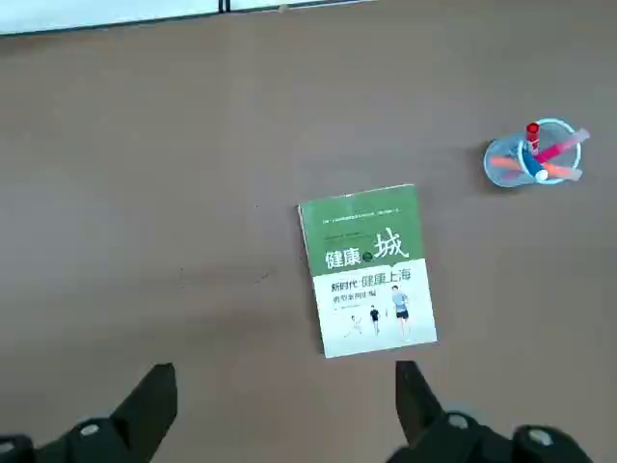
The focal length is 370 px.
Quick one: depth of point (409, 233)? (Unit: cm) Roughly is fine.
56 centimeters
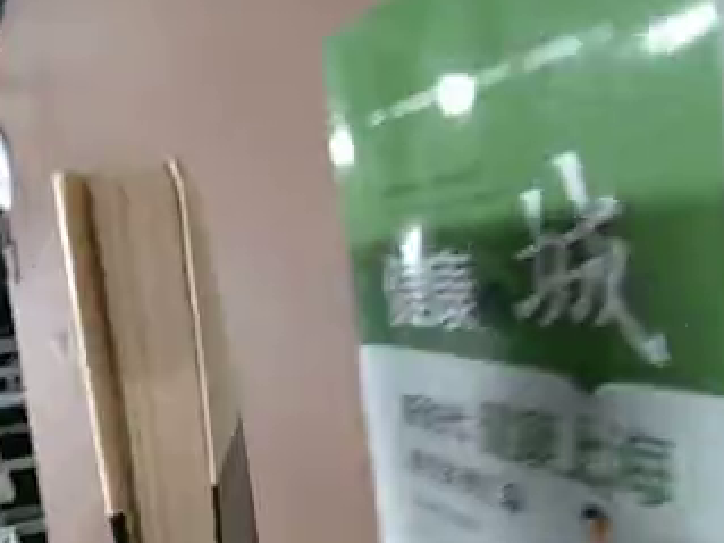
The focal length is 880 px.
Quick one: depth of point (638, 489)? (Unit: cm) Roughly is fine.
21 centimeters
